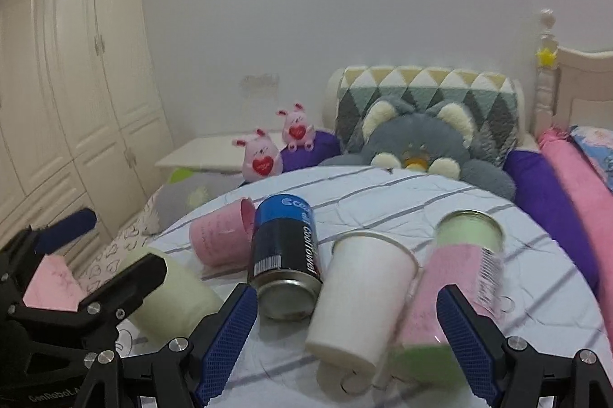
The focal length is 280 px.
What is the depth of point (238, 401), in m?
0.165
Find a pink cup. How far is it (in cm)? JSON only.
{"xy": [221, 235], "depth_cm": 26.2}
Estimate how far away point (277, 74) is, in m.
1.213
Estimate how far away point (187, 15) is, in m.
1.110
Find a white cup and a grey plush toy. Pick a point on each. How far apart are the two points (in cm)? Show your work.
White cup: at (372, 272), depth: about 18.6 cm
Grey plush toy: at (435, 141), depth: about 79.3 cm
Gap across the image: about 36.3 cm
Depth gap = 79.3 - 18.6 = 60.7 cm
Total distance = sqrt(gap across the image^2 + depth gap^2) = sqrt(36.3^2 + 60.7^2) = 70.7 cm
